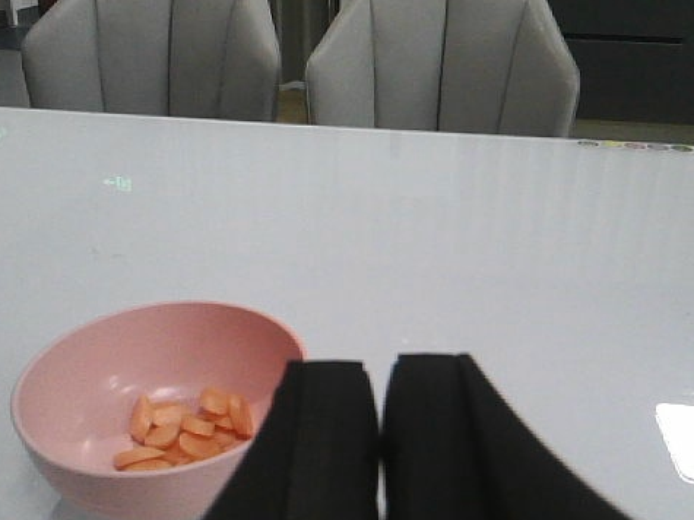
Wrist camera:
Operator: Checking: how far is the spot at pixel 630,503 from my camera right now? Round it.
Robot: The picture puts the spot at pixel 630,503 at a depth of 14 inches.
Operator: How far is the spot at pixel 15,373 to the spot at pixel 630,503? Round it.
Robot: The spot at pixel 15,373 and the spot at pixel 630,503 sit about 14 inches from each other.
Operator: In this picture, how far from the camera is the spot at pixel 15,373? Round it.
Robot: The depth of the spot at pixel 15,373 is 17 inches.
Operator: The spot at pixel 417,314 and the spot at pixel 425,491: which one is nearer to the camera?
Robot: Measured from the camera, the closer of the spot at pixel 417,314 and the spot at pixel 425,491 is the spot at pixel 425,491.
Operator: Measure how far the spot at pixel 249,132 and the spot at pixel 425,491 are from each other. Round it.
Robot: Taking depth into account, the spot at pixel 249,132 and the spot at pixel 425,491 are 33 inches apart.
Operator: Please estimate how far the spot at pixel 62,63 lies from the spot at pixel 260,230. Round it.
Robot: distance from the spot at pixel 62,63 to the spot at pixel 260,230 is roughly 35 inches
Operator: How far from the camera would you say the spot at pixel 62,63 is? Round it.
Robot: The spot at pixel 62,63 sits 52 inches from the camera.
